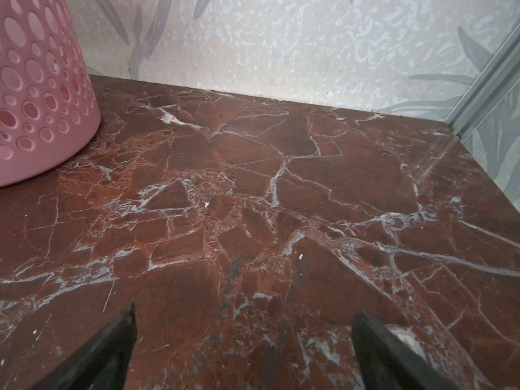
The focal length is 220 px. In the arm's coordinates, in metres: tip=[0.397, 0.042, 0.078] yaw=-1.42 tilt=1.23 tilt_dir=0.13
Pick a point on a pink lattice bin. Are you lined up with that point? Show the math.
Pink lattice bin: at (18, 115)
Where the gripper would land if it went straight down: (233, 357)
Error right in the picture ≈ -0.196 m
Error up in the picture ≈ 0.158 m
Picture right, in the arm's axes = (cos(yaw), sin(yaw)) = (cos(-1.42), sin(-1.42)) = (0.150, -0.989)
Picture up, in the arm's axes = (-sin(yaw), cos(yaw)) = (0.989, 0.150)
Move = error right · picture right + error up · picture up = -0.196 · (0.150, -0.989) + 0.158 · (0.989, 0.150) = (0.127, 0.218) m
Goal = tip + move = (0.397, 0.042) + (0.127, 0.218) = (0.524, 0.260) m
Distance to move = √(0.127² + 0.218²) = 0.252 m
Lined up (within 0.02 m)? 0.252 ≥ 0.02, so no
